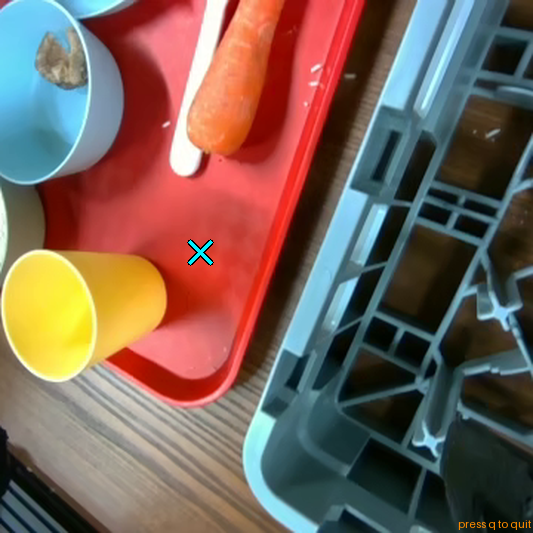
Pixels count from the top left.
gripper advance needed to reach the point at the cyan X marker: 220 mm
